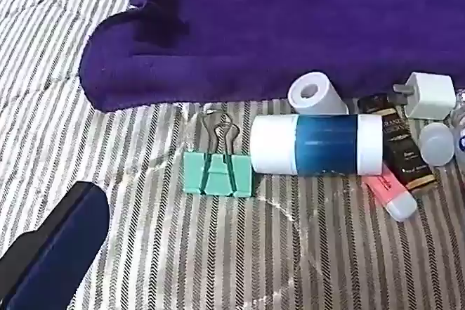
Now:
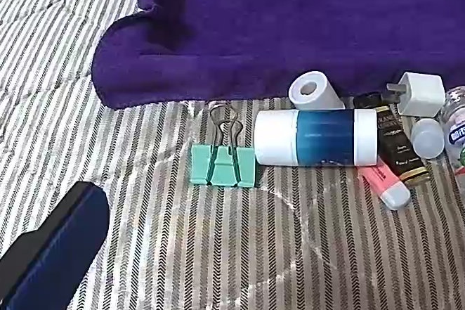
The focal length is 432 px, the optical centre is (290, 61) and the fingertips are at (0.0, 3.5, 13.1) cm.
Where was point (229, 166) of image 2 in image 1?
[224, 174]
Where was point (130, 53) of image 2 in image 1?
[121, 54]
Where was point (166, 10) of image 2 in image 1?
[160, 6]
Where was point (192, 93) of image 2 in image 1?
[186, 95]
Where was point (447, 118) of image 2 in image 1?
[457, 122]
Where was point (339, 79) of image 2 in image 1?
[343, 80]
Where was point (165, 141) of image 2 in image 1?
[157, 147]
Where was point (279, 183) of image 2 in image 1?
[277, 192]
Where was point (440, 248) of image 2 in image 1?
[448, 262]
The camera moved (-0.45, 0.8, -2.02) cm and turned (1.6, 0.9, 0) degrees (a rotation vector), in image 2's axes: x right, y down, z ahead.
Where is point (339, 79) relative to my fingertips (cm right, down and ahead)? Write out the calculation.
Same point in image 1: (343, 80)
Lens distortion: small
With the camera's turn undone = (343, 80) rotated by (-1.6, -0.9, 0) degrees = (336, 92)
Shift in y = 92 − 79 = 13 px
Pixels from centre = 92 − 61 = 31 px
Depth = (focal length × move down − pixels from centre × move ahead) ÷ shift = (432 × 0.8 − 31 × (-2.02)) ÷ 13 = (345.6 − (-62.62)) ÷ 13 = 408.22 ÷ 13 = 31.4 cm
Right of the camera = (x − centre x) × depth ÷ focal length = (339 − 290) × 31.4 ÷ 432 = 3.6 cm
Down from the camera = (y − centre y) × depth ÷ focal length = (79 − 61) × 31.4 ÷ 432 = 1.3 cm
Offset = (right, down, depth) − fingertips = (3.6, 1.3, 31.4) − (0.0, 3.5, 13.1) = (3.6, -2.2, 18.3) cm
Between the fingers? no
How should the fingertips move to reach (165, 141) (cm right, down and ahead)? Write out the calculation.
Same point in image 1: (157, 147)
Lens distortion: small
With the camera's turn undone = (157, 147) rotated by (-1.6, -0.9, 0) degrees = (149, 160)
Shift in y = 160 − 141 = 19 px
Pixels from centre = 160 − 61 = 99 px
Depth = (focal length × move down − pixels from centre × move ahead) ÷ shift = (432 × 0.8 − 99 × (-2.02)) ÷ 19 = (345.6 − (-199.98)) ÷ 19 = 545.58 ÷ 19 = 28.7 cm
Right of the camera ≈ -8.7 cm
Down from the camera ≈ 5.6 cm
Offset = (right, down, depth) − fingertips = (-8.7, 5.6, 28.7) − (0.0, 3.5, 13.1) = (-8.7, 2.1, 15.6) cm
Between the fingers? no
